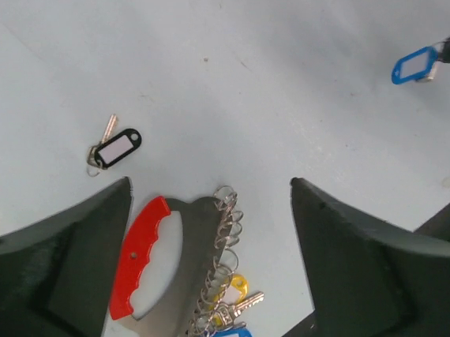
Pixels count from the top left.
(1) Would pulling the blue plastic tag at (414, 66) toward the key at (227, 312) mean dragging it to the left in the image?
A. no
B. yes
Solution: B.
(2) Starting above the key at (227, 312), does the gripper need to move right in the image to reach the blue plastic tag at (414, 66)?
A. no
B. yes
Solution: B.
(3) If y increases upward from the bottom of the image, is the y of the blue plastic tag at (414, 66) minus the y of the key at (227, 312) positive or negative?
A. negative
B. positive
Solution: B.
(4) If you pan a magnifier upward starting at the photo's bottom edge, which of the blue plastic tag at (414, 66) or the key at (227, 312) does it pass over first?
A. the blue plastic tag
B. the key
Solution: B.
